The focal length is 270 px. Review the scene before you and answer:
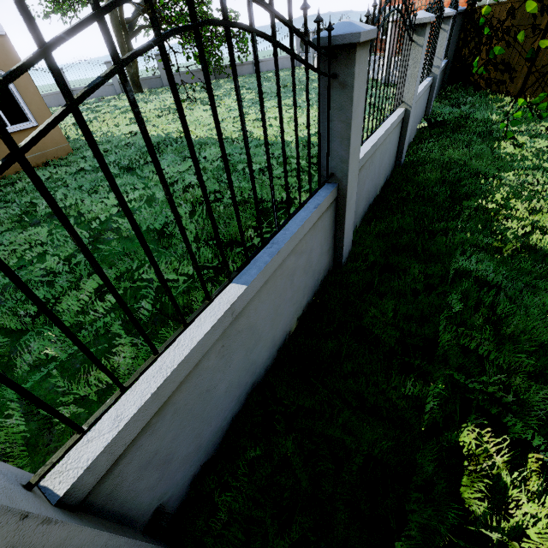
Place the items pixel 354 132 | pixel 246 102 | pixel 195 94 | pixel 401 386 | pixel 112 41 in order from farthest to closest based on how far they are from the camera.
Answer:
pixel 195 94 > pixel 246 102 > pixel 354 132 > pixel 401 386 > pixel 112 41

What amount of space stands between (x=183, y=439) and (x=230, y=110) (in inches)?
553

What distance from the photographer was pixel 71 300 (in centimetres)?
345

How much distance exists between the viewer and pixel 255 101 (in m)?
13.6

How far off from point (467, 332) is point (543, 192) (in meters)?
3.64

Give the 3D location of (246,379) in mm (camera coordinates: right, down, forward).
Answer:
(-250, 948, 2457)

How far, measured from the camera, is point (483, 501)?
76.5 inches

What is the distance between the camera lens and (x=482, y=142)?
6.72 meters

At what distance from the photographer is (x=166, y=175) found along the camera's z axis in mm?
6695

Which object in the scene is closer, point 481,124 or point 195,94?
point 481,124

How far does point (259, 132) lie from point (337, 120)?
22.8ft

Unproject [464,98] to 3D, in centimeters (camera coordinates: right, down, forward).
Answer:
(612, -562, 880)

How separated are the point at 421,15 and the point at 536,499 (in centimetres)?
642

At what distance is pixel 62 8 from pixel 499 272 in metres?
31.6

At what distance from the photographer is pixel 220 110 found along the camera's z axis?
40.8 ft

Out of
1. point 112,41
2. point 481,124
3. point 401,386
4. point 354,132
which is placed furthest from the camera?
point 481,124

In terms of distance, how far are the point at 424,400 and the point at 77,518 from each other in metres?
2.49

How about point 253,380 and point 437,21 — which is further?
point 437,21

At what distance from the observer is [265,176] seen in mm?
5781

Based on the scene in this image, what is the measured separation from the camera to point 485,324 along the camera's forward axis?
2809mm

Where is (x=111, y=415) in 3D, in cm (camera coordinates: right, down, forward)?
(-83, 72, 140)

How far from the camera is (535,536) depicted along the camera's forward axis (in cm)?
168
